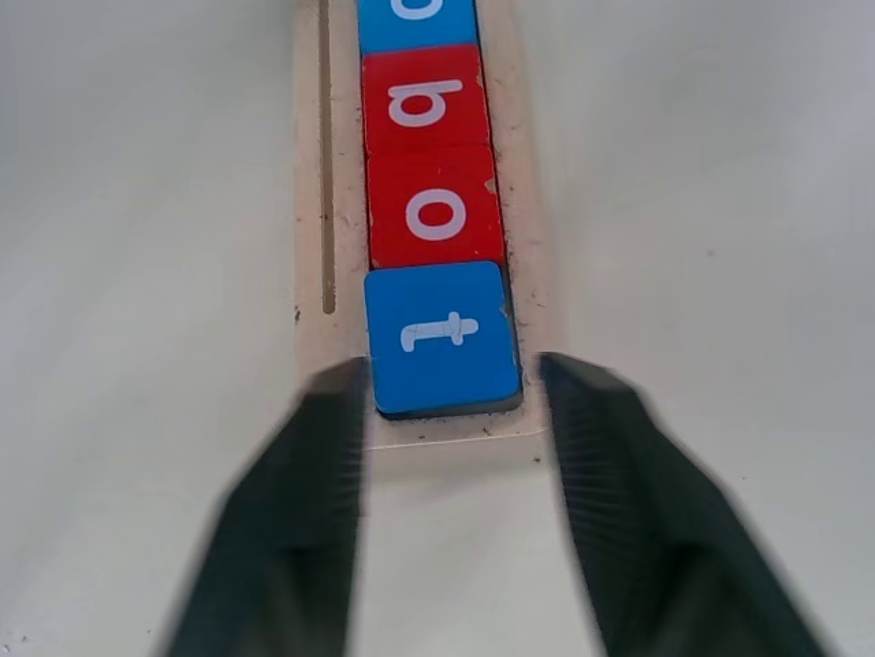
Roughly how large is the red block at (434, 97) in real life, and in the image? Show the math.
True size ≈ 3.1 cm
Edges: (364, 104), (484, 93)
Size in pixels = √((484 − 364)² + (104 − 93)²) = 121 px
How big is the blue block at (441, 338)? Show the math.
True size ≈ 3.2 cm
Edges: (435, 266), (449, 413)
Size in pixels = √((449 − 435)² + (413 − 266)²) = 148 px
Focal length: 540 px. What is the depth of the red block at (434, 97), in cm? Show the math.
Depth = focal length × true size ÷ size in pixels = 540 × 3.1 ÷ 121 = 13.8 cm
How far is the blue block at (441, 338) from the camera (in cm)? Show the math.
Depth = focal length × true size ÷ size in pixels = 540 × 3.2 ÷ 148 = 11.7 cm
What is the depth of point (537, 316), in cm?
12.6
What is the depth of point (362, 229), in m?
0.14
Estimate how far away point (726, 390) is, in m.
0.13
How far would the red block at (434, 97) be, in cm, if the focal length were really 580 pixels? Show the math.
Depth = focal length × true size ÷ size in pixels = 580 × 3.1 ÷ 121 = 14.9 cm
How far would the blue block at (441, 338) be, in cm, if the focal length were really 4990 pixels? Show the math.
Depth = focal length × true size ÷ size in pixels = 4990 × 3.2 ÷ 148 = 107.9 cm
